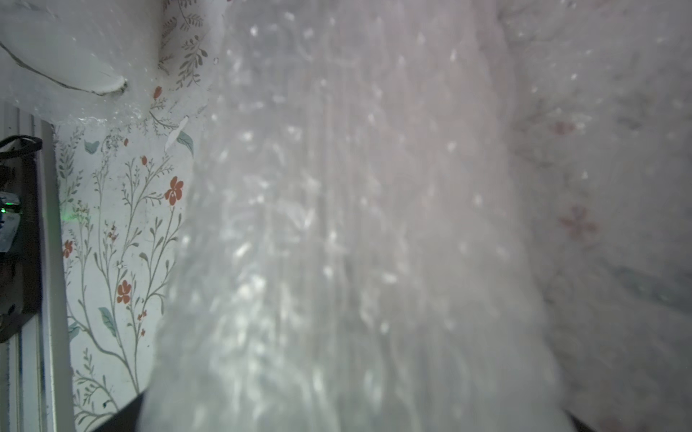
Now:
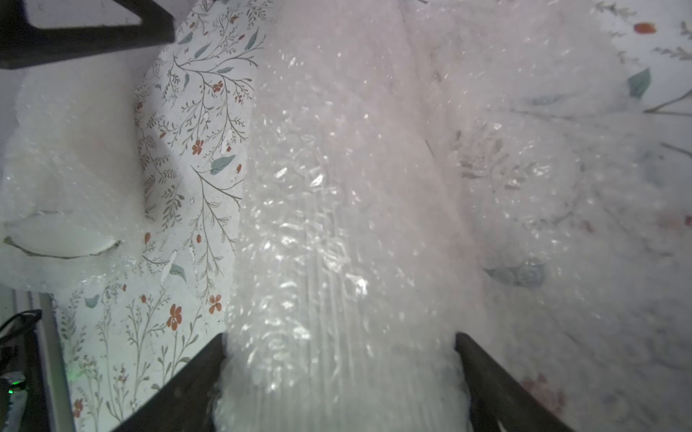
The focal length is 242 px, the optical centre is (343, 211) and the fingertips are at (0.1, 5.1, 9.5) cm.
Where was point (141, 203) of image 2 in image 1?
[156, 46]
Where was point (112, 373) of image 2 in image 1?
[103, 227]
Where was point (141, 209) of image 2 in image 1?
[154, 52]
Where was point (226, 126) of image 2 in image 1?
out of view
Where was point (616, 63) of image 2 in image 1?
out of view
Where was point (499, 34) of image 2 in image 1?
out of view
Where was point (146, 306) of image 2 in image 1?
[146, 170]
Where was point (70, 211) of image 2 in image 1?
[61, 13]
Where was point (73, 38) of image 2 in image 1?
out of view
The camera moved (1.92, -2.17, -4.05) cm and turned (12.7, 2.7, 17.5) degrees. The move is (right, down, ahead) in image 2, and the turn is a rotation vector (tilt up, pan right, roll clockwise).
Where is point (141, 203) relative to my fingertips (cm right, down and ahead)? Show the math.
In image 1: (156, 46)
Lens distortion: small, but non-square pixels can throw off triangulation
Depth by eye ≈ 24.9 cm
Right of the camera = (x − centre x) × depth / focal length = (141 − 343) × 24.9 / 242 = -20.8 cm
Down from the camera = (y − centre y) × depth / focal length = (203 − 211) × 24.9 / 242 = -0.8 cm
Offset = (right, down, depth) − fingertips = (-20.8, -0.8, 24.9) − (0.1, 5.1, 9.5) = (-20.9, -5.9, 15.4) cm
Between the fingers? no
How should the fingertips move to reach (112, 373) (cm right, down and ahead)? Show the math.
In image 1: (103, 227)
Lens distortion: small
With the camera's turn undone = (103, 227) rotated by (-12.7, -2.7, -17.5) degrees = (86, 369)
Shift in x = 86 − 112 = -26 px
Pixels from centre = 86 − 343 = -257 px
Depth = (focal length × move right − pixels from centre × move ahead) / shift = (242 × 1.92 − (-257) × (-4.05)) / (-26) = (464.64 − 1040.85) / (-26) = -576.21 / (-26) = 22.2 cm
Right of the camera ≈ -21.3 cm
Down from the camera ≈ 13.9 cm
Offset = (right, down, depth) − fingertips = (-21.3, 13.9, 22.2) − (0.1, 5.1, 9.5) = (-21.4, 8.8, 12.7) cm
Between the fingers? no
